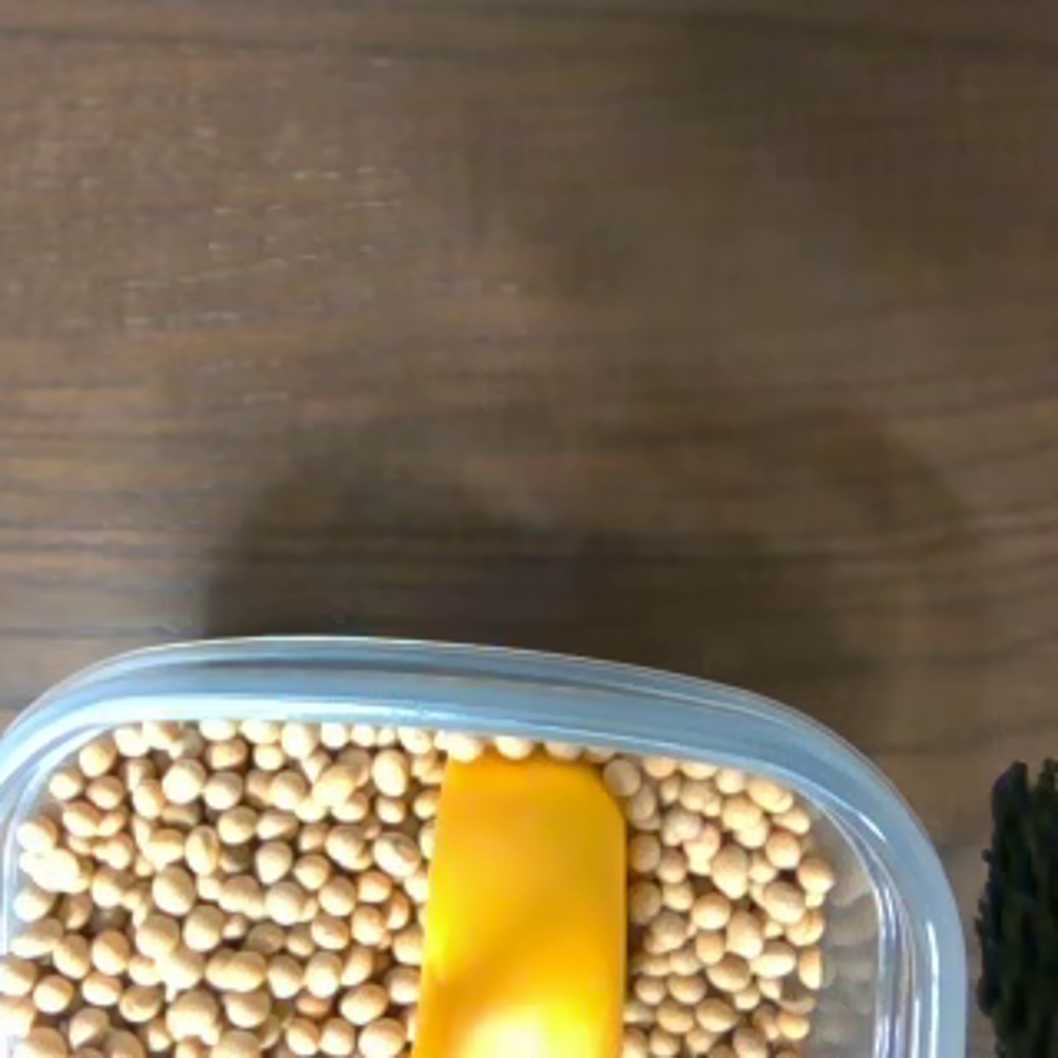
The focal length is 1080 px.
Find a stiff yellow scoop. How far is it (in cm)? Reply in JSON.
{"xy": [522, 943], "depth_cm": 16.4}
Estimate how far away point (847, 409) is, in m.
0.22
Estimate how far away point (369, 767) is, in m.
0.18
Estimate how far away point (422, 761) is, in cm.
17.6
